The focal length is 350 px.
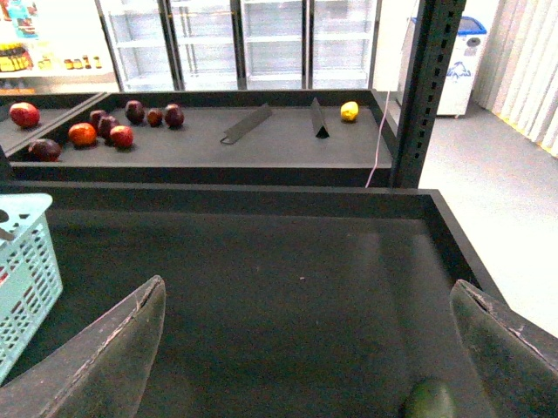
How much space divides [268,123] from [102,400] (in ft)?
4.417

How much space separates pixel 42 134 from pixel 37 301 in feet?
2.821

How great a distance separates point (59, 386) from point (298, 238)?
2.328 ft

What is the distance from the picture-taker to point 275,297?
24.52 inches

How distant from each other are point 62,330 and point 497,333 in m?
0.643

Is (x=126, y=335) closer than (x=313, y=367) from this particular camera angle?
Yes

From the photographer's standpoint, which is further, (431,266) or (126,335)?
(431,266)

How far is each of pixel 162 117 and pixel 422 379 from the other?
1.293 metres

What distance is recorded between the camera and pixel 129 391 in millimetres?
80

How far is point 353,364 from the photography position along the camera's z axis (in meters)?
0.507

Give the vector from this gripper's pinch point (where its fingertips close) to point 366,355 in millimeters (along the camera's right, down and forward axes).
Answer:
(123, 192, 419)

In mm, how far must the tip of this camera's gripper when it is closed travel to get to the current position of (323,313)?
515

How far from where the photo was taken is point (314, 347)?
1.756 feet

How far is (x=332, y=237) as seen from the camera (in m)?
0.766

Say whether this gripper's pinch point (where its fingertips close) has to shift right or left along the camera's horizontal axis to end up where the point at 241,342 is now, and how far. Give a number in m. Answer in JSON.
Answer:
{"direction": "left", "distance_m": 0.068}

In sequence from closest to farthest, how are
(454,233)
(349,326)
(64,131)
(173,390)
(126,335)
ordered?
1. (126,335)
2. (173,390)
3. (349,326)
4. (454,233)
5. (64,131)

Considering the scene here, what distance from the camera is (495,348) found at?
0.081m

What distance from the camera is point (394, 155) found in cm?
82.0

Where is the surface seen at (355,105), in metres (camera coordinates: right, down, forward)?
(0.292, -0.413, 1.332)

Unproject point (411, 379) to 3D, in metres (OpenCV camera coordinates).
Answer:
(0.185, 0.234, 0.484)

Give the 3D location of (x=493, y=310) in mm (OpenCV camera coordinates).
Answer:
(52, 24, 83)

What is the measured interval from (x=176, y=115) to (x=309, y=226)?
82.1 cm

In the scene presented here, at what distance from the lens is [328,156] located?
108.5 cm

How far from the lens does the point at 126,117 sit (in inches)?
55.77

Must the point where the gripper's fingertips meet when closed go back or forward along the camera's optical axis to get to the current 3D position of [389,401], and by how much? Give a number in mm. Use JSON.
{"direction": "forward", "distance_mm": 358}

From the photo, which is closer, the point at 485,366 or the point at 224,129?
the point at 485,366

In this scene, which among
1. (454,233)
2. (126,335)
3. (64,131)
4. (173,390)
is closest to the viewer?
(126,335)
